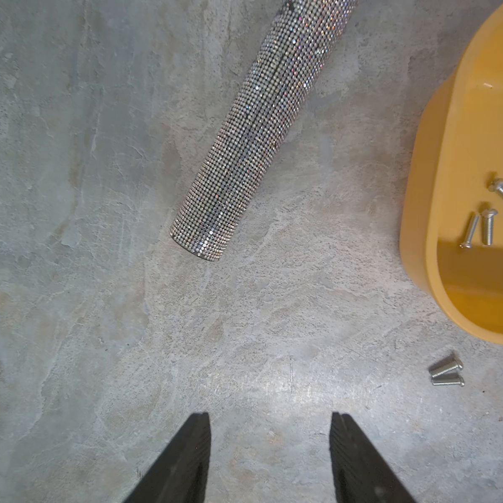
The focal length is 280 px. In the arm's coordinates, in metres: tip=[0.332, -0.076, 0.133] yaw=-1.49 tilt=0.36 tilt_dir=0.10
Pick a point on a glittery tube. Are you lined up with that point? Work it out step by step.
Glittery tube: pixel (309, 23)
Going straight down, the gripper lands at: (275, 311)
Offset right in the image ~ 0.019 m
Offset up in the image ~ 0.165 m
Image right, in the arm's axes = (cos(yaw), sin(yaw)) = (cos(-1.49), sin(-1.49)) = (0.081, -0.997)
Image up, in the arm's axes = (-sin(yaw), cos(yaw)) = (0.997, 0.081)
Move = offset right * image right + offset up * image up = 0.019 * (0.081, -0.997) + 0.165 * (0.997, 0.081) = (0.166, -0.006) m
New position = tip + move = (0.332, -0.076) + (0.166, -0.006) = (0.498, -0.082) m
Length of the move = sqrt(0.166**2 + (-0.006)**2) = 0.166 m
Lined up (within 0.02 m)? 0.166 >= 0.02, so no
